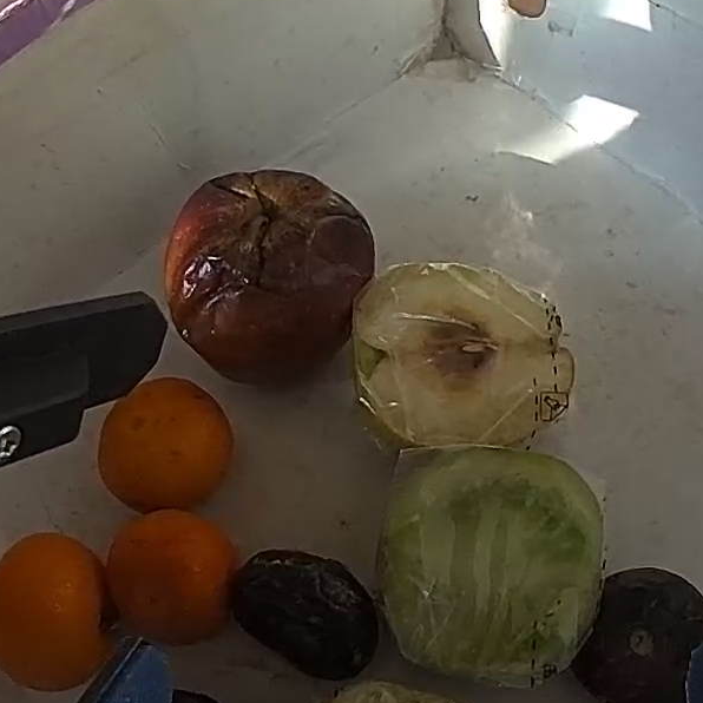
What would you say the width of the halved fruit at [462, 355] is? 2.4 in
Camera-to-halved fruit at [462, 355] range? 7.9 in
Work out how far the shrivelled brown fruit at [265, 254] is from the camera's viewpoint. 7.5 in
